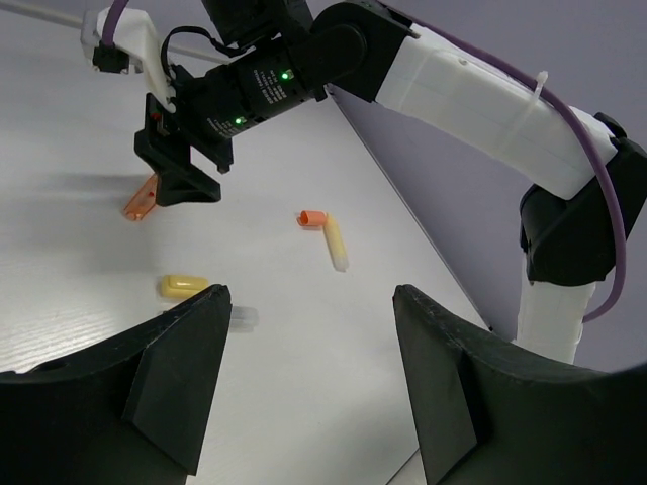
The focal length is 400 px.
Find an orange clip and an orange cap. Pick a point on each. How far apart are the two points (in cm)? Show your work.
Orange clip: pixel (143, 202), depth ≈ 43.2 cm
Orange cap: pixel (310, 217), depth ≈ 58.8 cm
Gap in the image plane ≈ 17.8 cm
Depth gap = 58.8 - 43.2 = 15.6 cm
Straight-line distance = √(gap in the image plane² + depth gap²) = √(17.8² + 15.6²) = 23.7 cm
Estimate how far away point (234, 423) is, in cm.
36.7
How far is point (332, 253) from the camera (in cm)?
59.8
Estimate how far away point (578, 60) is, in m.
0.667
